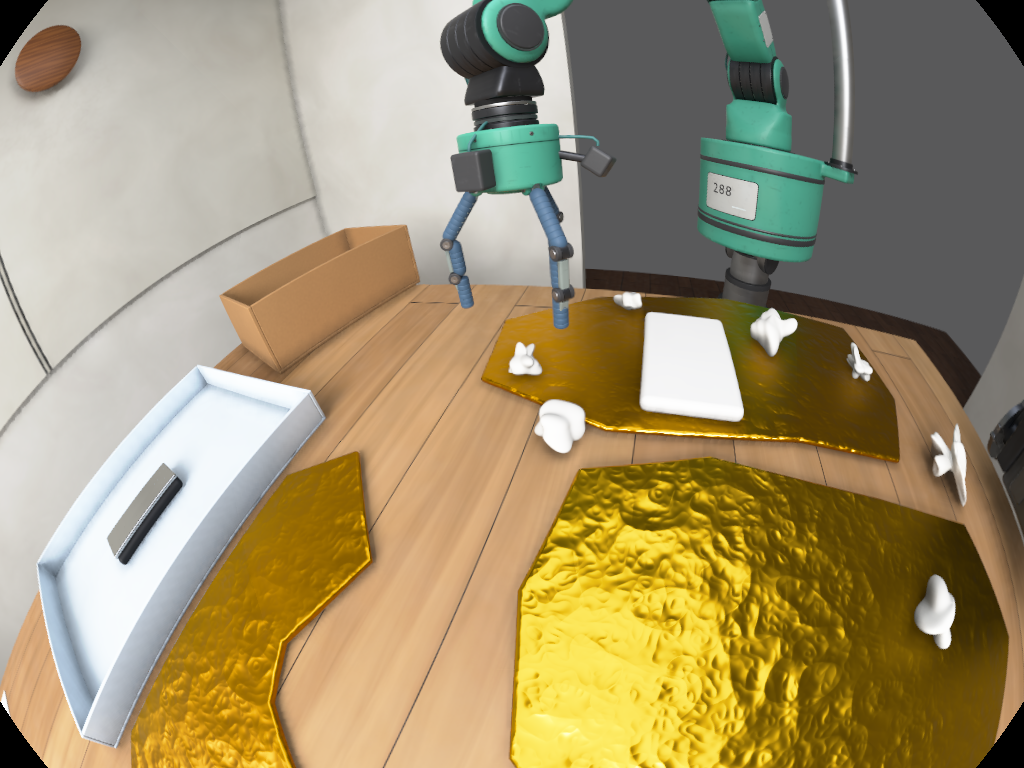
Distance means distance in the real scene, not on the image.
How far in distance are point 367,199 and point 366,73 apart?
0.587m

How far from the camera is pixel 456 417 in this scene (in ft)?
1.492

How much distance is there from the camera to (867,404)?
345 millimetres

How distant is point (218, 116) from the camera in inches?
32.22

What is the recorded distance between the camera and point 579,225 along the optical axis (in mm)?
1228

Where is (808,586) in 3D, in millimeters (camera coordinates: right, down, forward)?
(261, 179, 208)

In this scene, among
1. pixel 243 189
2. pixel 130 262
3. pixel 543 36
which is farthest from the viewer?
pixel 243 189

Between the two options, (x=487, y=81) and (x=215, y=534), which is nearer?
(x=487, y=81)

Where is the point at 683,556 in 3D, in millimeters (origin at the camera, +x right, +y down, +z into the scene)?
(148, 149, 266)

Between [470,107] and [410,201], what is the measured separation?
0.483 m

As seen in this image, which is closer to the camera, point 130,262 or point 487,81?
point 487,81

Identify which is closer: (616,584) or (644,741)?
(644,741)

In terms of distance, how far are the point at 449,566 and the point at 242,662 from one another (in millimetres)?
241

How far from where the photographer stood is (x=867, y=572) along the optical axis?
19.2 centimetres

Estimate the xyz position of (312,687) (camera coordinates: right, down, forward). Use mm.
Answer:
(-173, 264, 203)

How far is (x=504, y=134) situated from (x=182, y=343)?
143.3cm

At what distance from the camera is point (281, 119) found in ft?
3.635

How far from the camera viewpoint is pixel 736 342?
49.2 centimetres

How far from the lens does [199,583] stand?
26.7 centimetres

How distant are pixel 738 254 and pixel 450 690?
41.92 inches

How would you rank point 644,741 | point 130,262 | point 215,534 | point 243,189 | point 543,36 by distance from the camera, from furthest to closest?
1. point 243,189
2. point 130,262
3. point 215,534
4. point 543,36
5. point 644,741

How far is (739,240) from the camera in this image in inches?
27.08

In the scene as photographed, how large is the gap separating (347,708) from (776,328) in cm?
68.9
